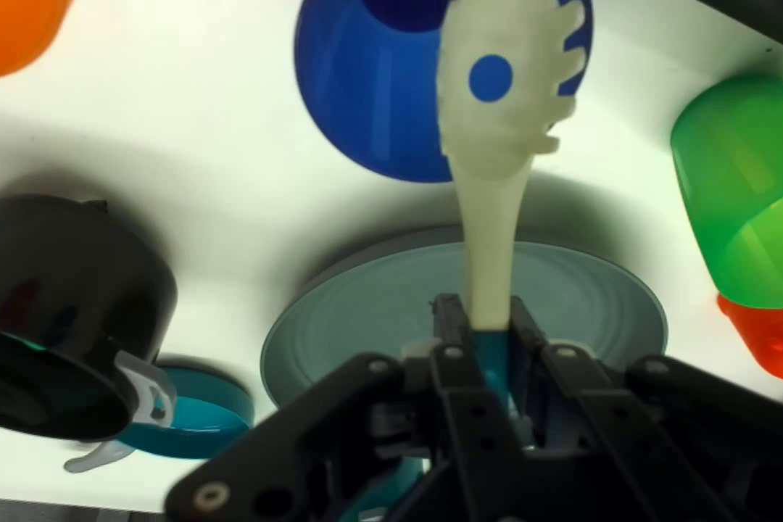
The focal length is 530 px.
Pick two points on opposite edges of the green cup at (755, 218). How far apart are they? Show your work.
True span: about 9.6 cm
Edge pixels: (755, 76), (755, 307)
Span in pixels = 307 - 76 = 231 px
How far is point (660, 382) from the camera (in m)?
0.114
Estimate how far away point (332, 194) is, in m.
0.274
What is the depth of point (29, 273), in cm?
22.7
